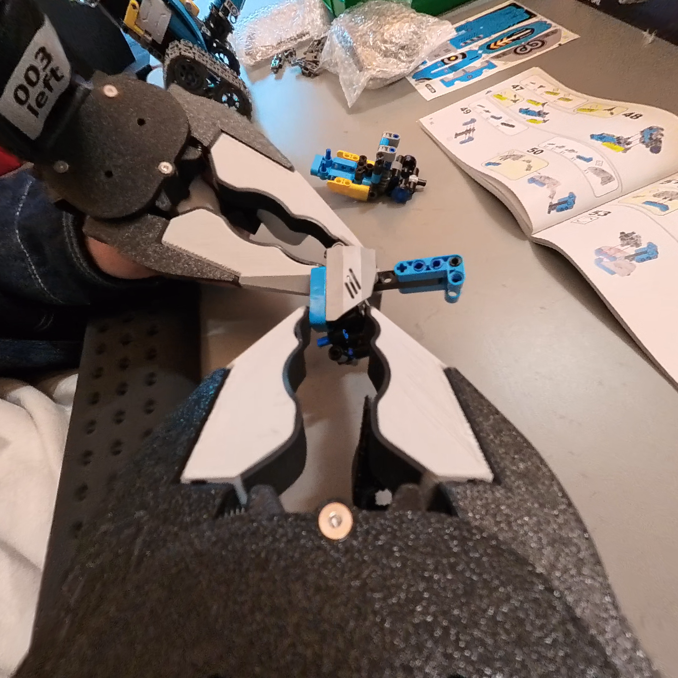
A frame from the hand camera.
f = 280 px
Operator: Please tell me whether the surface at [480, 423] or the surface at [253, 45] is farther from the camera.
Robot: surface at [253, 45]
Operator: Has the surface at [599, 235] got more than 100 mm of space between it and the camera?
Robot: Yes.
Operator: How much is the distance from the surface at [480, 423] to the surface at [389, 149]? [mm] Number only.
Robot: 231
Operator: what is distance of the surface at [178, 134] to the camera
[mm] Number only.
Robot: 140
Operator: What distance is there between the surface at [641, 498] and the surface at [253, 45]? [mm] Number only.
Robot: 653
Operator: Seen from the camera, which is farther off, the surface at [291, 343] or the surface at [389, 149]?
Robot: surface at [389, 149]
